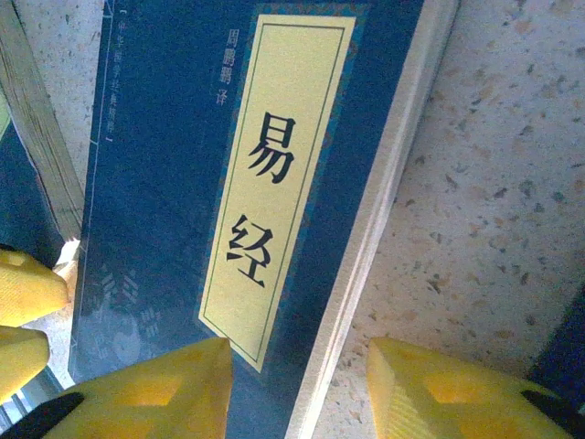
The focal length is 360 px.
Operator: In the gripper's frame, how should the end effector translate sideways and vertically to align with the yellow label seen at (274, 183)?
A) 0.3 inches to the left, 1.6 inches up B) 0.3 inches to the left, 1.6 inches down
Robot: A
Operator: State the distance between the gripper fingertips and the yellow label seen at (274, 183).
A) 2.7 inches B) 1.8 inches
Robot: B
